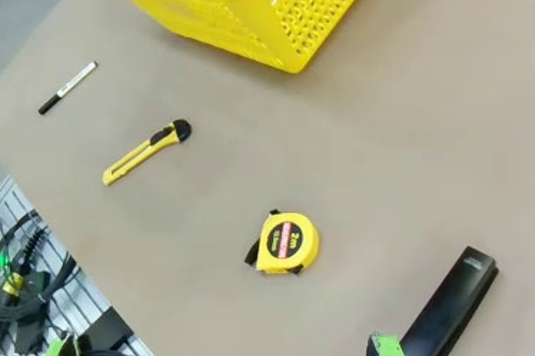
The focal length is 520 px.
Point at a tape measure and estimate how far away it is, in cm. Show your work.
Location: (283, 249)
Edge pixels: (272, 274), (302, 216)
Apparent size = √((302 - 272)² + (274 - 216)²) = 65 px
True size ≈ 6.4 cm
Distance from the camera = focal length · true size / apparent size = 520 · 6.4 / 65 = 51.2 cm
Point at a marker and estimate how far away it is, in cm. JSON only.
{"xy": [87, 70], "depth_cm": 86.9}
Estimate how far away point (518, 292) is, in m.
0.383
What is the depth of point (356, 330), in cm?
44.5
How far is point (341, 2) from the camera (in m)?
0.594
